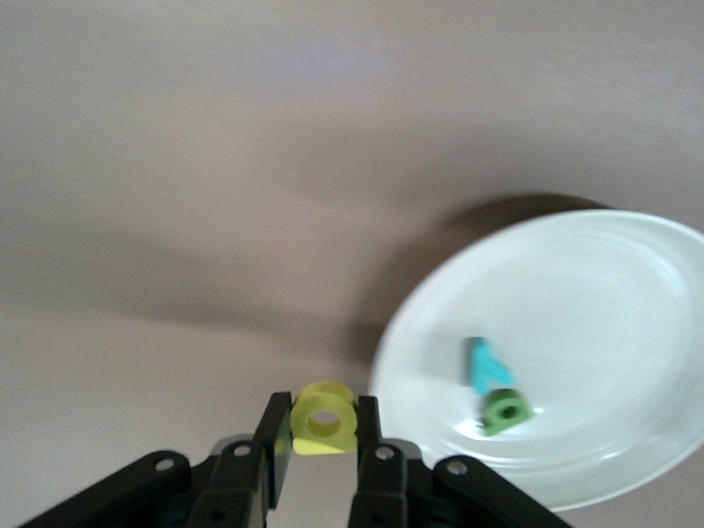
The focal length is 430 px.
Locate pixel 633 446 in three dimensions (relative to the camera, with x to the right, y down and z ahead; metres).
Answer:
(0.170, 0.110, 0.258)

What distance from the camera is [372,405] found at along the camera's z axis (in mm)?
147

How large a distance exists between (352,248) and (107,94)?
129 mm

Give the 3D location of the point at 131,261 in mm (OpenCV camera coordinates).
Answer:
(-114, -2, 217)

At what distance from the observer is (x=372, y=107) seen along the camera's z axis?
0.617 ft

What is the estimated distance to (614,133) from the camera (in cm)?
19.4

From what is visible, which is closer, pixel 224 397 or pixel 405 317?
pixel 405 317

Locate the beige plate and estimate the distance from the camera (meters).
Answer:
(616, 309), 0.227 meters

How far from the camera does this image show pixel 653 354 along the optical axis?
23.8cm

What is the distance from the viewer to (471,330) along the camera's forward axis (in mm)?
231

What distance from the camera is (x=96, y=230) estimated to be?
0.21 m

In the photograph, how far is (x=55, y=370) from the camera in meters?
0.24

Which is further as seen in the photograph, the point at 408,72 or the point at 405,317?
the point at 405,317

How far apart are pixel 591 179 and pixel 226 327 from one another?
201 millimetres

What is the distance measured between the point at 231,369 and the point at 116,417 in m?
0.08

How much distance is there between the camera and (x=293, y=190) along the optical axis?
203 mm

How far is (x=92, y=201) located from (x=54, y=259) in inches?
1.59

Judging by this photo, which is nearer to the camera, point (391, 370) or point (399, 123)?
point (399, 123)
